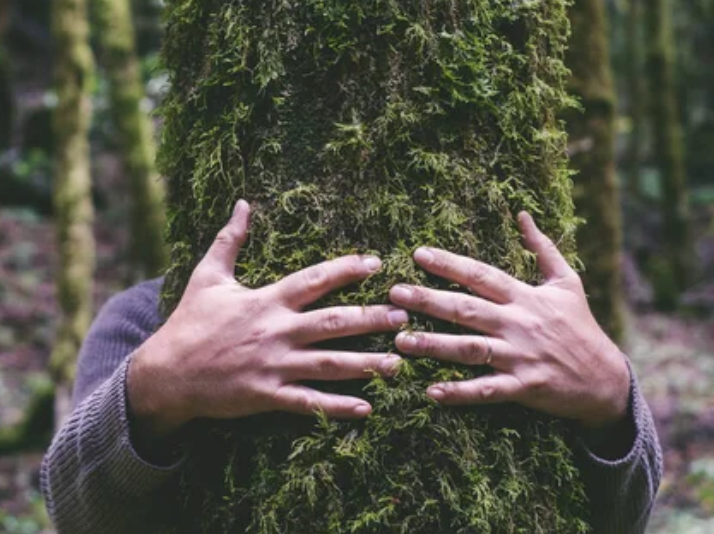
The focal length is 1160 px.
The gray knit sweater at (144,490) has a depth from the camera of 79 cm.
